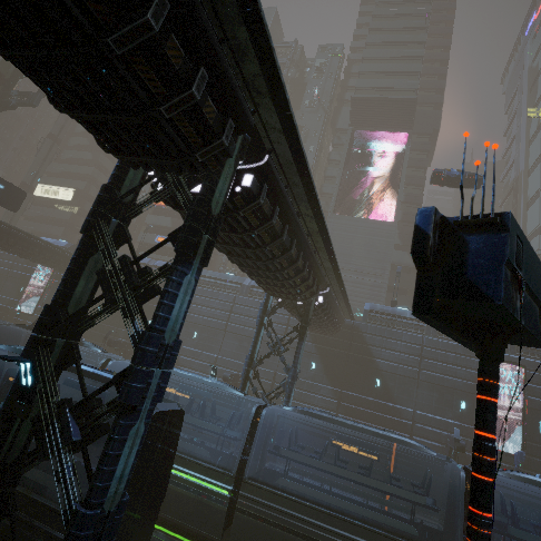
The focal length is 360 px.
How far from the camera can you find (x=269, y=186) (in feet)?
33.3

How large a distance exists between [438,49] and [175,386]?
64507 mm

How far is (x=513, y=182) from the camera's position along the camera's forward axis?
6267 cm

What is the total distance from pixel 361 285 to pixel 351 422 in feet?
100.0

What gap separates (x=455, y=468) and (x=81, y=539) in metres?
13.4

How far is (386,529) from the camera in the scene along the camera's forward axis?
582 inches

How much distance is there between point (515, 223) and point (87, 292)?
8.72 m

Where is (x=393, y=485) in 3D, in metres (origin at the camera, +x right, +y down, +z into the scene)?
(4.66, 8.04, 13.98)

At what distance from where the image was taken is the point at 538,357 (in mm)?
28397

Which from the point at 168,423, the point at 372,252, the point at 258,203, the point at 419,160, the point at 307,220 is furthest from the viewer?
the point at 419,160

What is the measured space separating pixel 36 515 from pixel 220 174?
9724 mm

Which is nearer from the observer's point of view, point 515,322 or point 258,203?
point 515,322

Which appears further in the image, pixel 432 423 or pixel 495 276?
pixel 432 423

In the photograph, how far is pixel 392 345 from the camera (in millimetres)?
31218

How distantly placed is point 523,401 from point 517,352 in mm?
3856

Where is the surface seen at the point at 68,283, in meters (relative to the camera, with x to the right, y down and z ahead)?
(-4.50, 0.25, 8.24)

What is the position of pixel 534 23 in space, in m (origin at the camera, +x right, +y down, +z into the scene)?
(50.92, -47.48, 62.26)

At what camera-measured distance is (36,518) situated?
980 centimetres

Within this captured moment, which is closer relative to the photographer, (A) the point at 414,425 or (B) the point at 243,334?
(A) the point at 414,425

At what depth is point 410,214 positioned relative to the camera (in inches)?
1913

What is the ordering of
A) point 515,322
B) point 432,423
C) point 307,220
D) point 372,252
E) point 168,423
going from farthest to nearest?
point 372,252 > point 432,423 > point 307,220 > point 168,423 > point 515,322

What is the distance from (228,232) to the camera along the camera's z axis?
11063 millimetres

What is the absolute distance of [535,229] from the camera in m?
50.1
